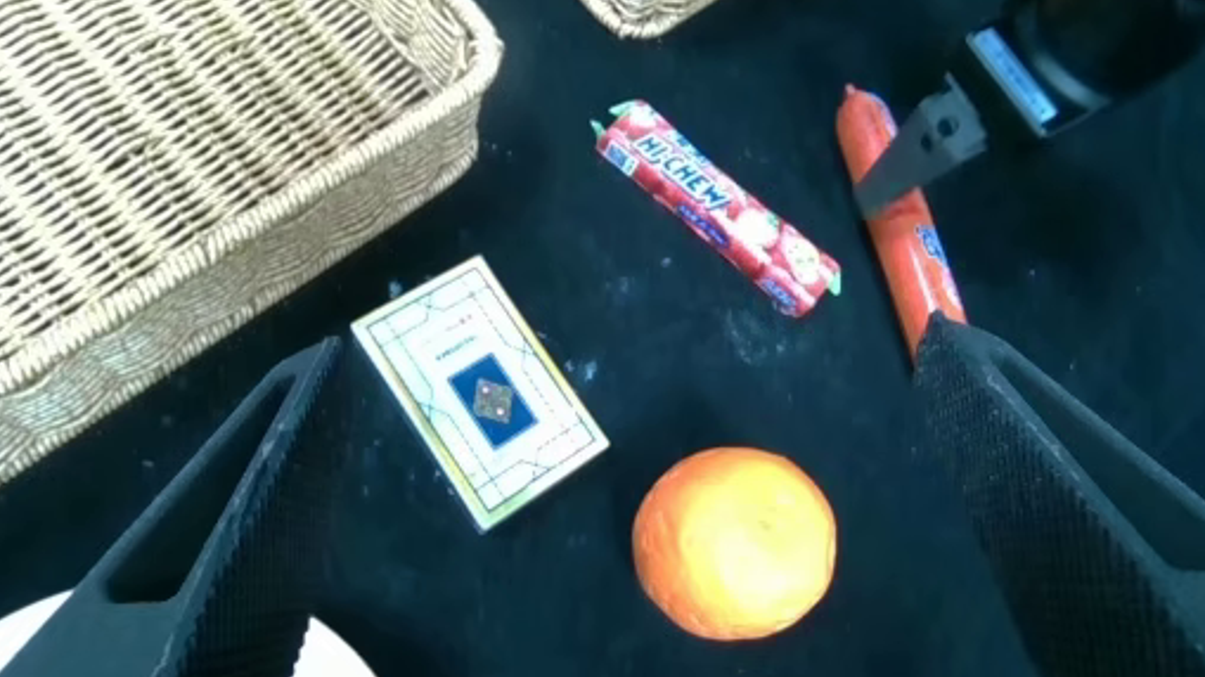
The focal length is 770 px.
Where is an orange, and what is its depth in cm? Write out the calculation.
Pixel: (737, 547)
Endpoints: (635, 543), (836, 543)
Size in pixels = 836 − 635 = 201 px
Physical size ≈ 7.0 cm
Distance = focal length × physical size / size in pixels = 770 × 7.0 / 201 = 26.8 cm
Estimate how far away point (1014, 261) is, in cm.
40.2
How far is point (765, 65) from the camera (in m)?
0.400
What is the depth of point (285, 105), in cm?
32.4
